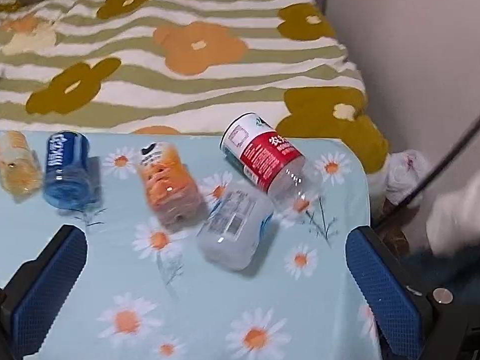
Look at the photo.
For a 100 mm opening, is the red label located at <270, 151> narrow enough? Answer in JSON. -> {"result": true}
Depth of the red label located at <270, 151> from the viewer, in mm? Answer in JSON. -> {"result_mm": 347}
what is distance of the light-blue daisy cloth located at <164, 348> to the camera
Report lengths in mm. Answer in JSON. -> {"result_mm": 258}
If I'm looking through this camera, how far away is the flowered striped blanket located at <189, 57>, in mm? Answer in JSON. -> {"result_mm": 882}
